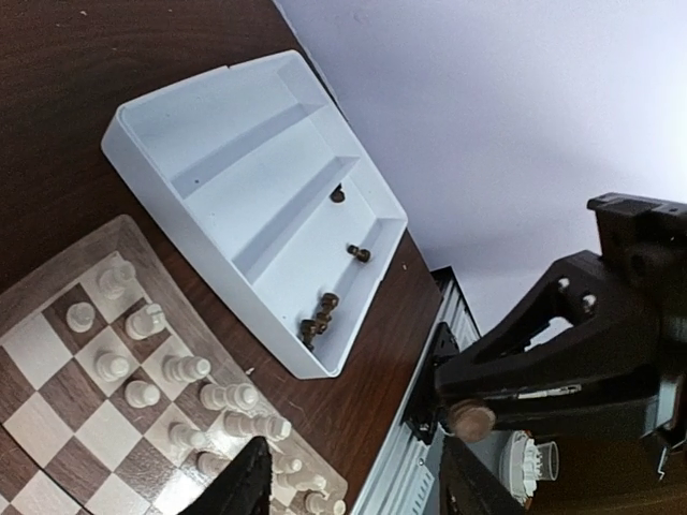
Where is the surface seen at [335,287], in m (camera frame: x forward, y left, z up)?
(0.384, 0.019, -0.020)

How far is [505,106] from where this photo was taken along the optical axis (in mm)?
470

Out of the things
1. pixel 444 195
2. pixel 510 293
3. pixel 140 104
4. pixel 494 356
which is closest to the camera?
pixel 494 356

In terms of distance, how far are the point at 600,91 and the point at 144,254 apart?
1.907 feet

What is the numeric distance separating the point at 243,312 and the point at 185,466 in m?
0.125

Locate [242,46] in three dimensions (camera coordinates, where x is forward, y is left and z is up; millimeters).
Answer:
(369, 136, 269)

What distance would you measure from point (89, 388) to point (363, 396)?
279 millimetres

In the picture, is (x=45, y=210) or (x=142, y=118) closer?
(x=45, y=210)

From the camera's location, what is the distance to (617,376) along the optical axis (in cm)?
10.7

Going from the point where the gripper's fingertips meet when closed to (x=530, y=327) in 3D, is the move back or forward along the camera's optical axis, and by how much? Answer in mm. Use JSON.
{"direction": "forward", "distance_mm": 45}

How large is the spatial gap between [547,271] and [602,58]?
1.509 feet

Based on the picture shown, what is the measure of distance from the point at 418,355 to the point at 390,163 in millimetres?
317

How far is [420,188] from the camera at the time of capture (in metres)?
0.594

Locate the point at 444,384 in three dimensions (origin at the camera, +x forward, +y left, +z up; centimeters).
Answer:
(12.5, -3.4, -4.3)

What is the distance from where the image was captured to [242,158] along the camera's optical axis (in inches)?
12.67

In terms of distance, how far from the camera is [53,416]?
13.3 cm

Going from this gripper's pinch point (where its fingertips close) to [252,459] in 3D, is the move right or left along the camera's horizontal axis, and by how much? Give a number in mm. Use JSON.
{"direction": "left", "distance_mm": 26}

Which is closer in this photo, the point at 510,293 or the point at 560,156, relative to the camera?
the point at 560,156

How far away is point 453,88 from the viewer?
48.8 centimetres

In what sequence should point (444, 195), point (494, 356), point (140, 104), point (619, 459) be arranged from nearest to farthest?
point (494, 356) < point (140, 104) < point (444, 195) < point (619, 459)

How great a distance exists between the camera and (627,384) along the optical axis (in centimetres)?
10.1

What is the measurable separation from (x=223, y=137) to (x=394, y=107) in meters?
0.326

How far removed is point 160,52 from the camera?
273 mm

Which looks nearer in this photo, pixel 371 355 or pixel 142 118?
pixel 142 118

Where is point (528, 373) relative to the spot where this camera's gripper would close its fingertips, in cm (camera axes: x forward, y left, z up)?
(1.6, -5.8, 1.7)

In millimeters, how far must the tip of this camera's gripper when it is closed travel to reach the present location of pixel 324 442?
248

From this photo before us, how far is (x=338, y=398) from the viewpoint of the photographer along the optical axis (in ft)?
1.131
